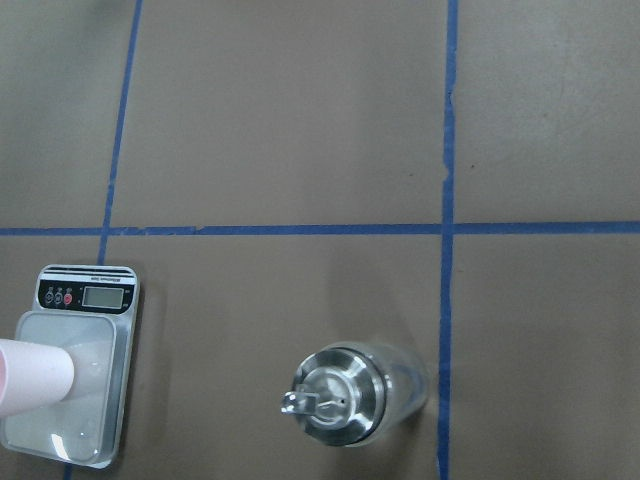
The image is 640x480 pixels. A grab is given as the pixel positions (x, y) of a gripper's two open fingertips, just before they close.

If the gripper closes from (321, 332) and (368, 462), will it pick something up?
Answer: Yes

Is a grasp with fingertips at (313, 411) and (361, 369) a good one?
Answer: No

